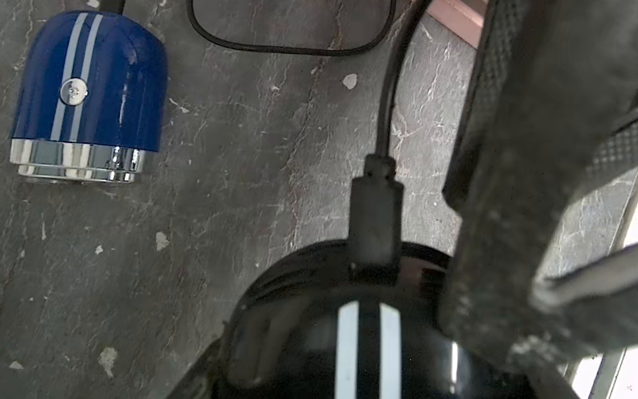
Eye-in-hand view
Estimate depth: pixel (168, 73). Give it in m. 0.209
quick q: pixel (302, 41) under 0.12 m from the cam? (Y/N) N
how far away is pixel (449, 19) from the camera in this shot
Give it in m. 0.191
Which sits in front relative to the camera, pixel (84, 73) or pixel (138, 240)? pixel (84, 73)
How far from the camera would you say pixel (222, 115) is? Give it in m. 0.208
